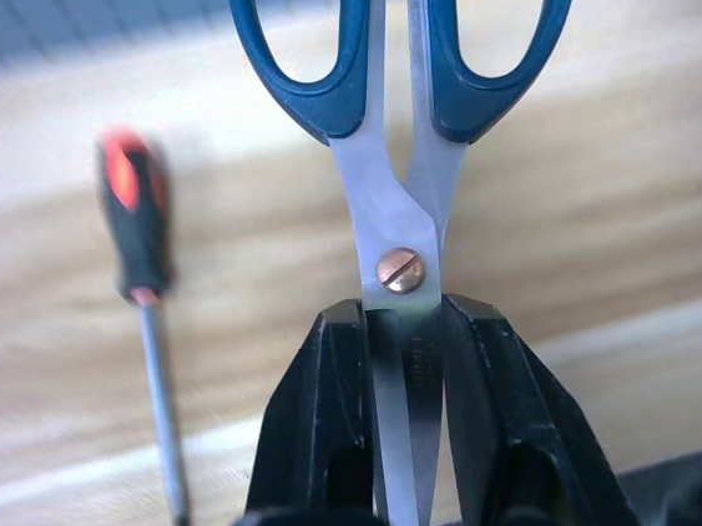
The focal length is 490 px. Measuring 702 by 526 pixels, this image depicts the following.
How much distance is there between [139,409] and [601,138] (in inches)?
9.03

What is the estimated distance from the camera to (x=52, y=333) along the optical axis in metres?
0.201

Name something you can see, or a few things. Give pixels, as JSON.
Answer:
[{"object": "dark-handled scissors", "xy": [402, 109]}]

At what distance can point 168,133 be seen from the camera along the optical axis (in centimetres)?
24.0

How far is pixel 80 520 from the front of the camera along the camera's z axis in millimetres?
170

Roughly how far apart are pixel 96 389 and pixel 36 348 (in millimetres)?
33

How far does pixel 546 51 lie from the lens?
96mm

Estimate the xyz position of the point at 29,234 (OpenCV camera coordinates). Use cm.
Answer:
(-14.4, -1.3, 22.1)

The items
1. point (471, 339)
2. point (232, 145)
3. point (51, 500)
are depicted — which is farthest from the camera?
point (232, 145)

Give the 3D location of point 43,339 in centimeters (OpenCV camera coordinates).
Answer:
(-12.5, 3.1, 20.0)

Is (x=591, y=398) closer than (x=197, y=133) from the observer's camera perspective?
Yes

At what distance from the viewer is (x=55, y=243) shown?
0.218 metres

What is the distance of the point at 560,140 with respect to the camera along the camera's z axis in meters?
0.225

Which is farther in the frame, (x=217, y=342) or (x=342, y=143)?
(x=217, y=342)

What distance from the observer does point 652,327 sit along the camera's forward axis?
0.185 metres

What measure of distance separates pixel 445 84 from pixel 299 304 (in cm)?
12.1

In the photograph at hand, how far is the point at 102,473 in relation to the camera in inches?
6.95

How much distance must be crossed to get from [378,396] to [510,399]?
0.123ft
